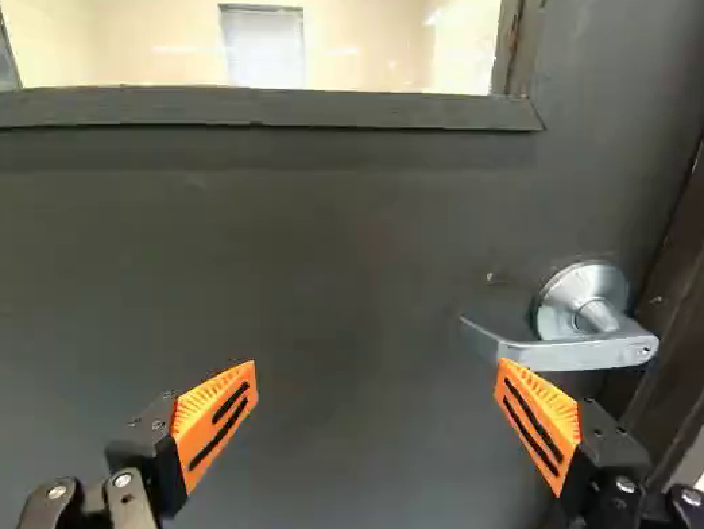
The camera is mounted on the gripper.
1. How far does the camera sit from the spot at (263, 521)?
36.0 cm
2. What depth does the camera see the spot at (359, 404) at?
30.9 cm
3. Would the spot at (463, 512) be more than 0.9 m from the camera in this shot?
no
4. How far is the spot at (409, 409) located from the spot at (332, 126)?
26.8 cm
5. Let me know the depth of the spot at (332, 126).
22.4 cm
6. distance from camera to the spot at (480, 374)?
30.7 cm
